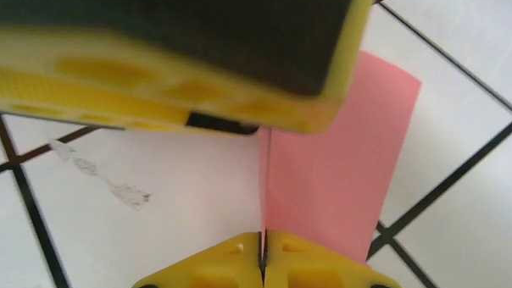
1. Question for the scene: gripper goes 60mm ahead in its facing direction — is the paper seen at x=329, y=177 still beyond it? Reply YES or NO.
NO
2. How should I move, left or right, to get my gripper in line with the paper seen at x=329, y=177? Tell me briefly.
Hmm, right.
